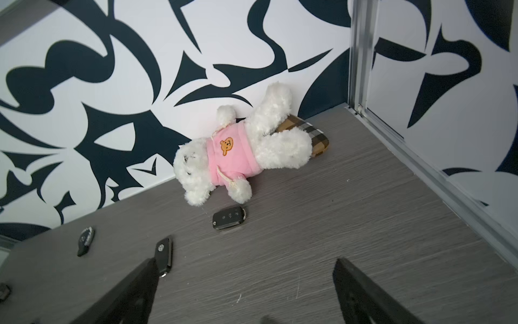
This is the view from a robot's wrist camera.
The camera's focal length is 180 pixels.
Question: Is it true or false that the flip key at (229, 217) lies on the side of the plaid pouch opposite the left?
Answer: False

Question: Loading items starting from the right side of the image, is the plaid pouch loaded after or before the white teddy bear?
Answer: Before

